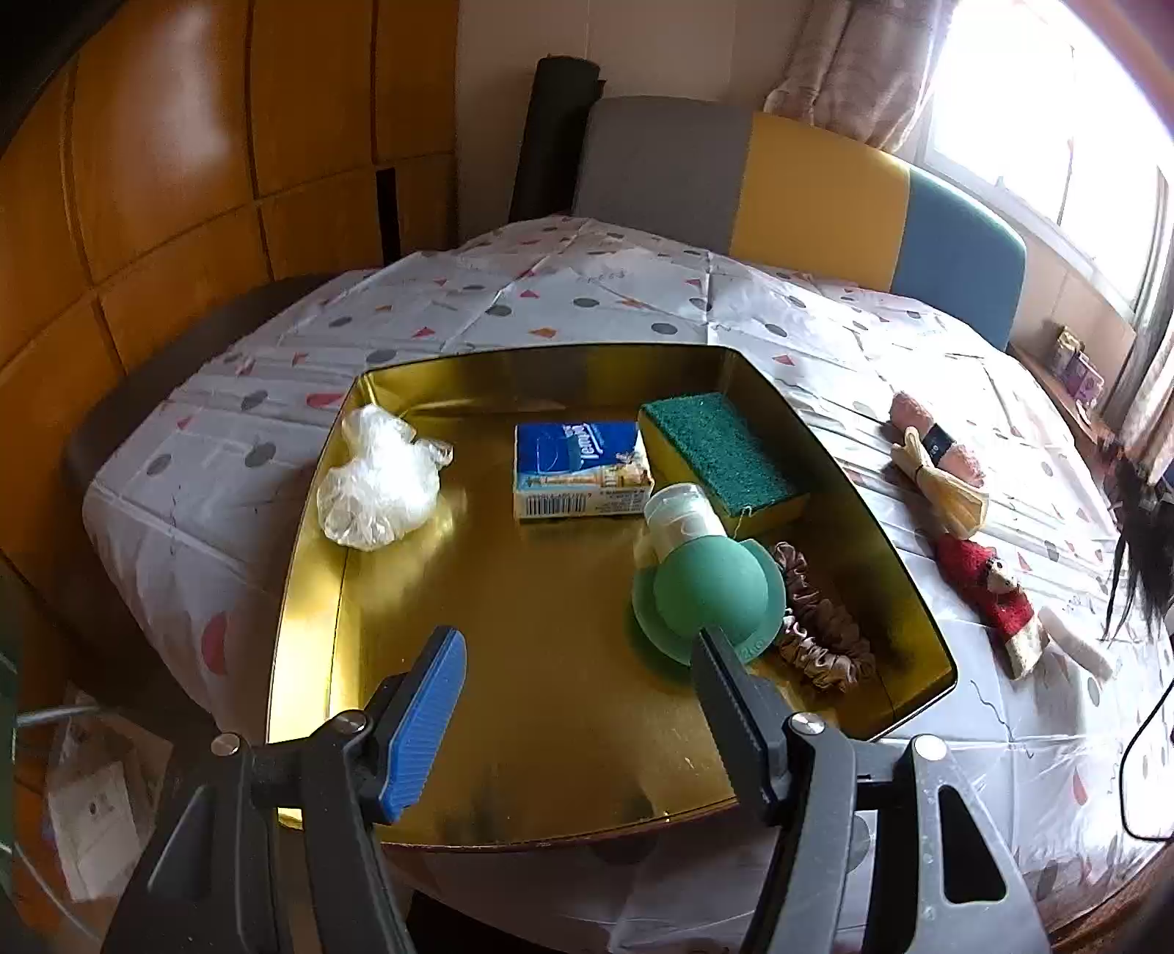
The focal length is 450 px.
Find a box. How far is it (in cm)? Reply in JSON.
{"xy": [588, 468], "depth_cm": 23.7}
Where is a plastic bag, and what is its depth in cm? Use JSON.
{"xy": [376, 498], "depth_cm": 21.2}
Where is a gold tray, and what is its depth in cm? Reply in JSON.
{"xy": [577, 733], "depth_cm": 17.3}
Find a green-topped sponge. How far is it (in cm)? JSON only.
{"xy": [695, 439], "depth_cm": 25.6}
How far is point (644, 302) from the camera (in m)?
0.480
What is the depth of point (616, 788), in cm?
15.8
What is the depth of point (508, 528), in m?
0.247
